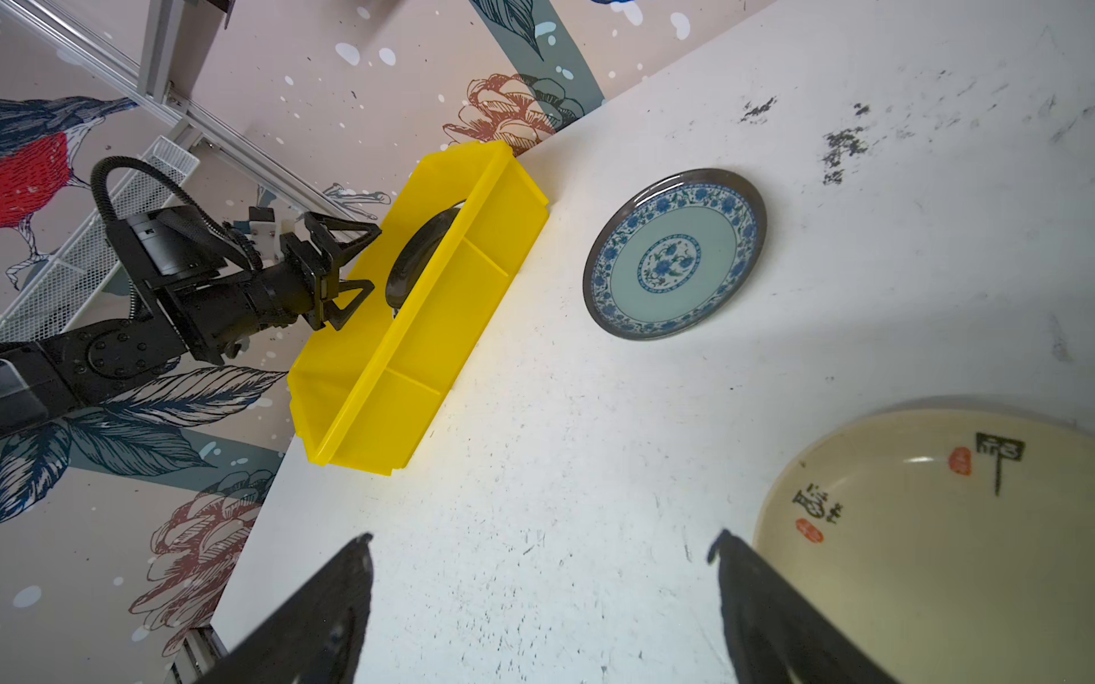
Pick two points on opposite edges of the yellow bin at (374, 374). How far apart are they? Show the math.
Physical size ≈ 35.1 cm
Opposite edges: (321, 464), (506, 144)
Size in pixels = sqrt((506 - 321)^2 + (464 - 144)^2) = 370 px
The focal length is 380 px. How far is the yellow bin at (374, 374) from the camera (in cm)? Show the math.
Distance = focal length * physical size / size in pixels = 380 * 35.1 / 370 = 36.0 cm
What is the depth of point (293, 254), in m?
0.420
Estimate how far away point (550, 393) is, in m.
0.346
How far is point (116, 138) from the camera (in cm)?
61.0
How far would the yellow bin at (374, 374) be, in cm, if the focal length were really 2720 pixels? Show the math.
Distance = focal length * physical size / size in pixels = 2720 * 35.1 / 370 = 258.0 cm
